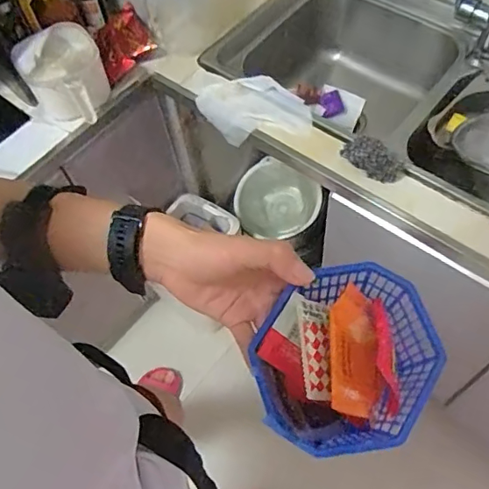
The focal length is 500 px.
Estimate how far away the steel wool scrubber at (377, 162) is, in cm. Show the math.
Opposite edges: (350, 140), (399, 179)
Actual size: about 10.3 cm
Size in the image = sqrt((399 - 350)^2 + (179 - 140)^2) = 63 px
Distance from the camera = focal length * actual size / size in the image = 500 * 10.3 / 63 = 81.7 cm
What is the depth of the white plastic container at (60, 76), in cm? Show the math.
Opposite edges: (55, 23), (92, 124)
Actual size: about 19.2 cm
Size in the image = sqrt((92 - 55)^2 + (124 - 23)^2) = 108 px
Distance from the camera = focal length * actual size / size in the image = 500 * 19.2 / 108 = 88.9 cm
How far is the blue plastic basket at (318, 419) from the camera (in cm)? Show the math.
Opposite edges: (249, 359), (446, 359)
Actual size: about 12.8 cm
Size in the image = 446 - 249 = 197 px
Distance from the camera = focal length * actual size / size in the image = 500 * 12.8 / 197 = 32.5 cm
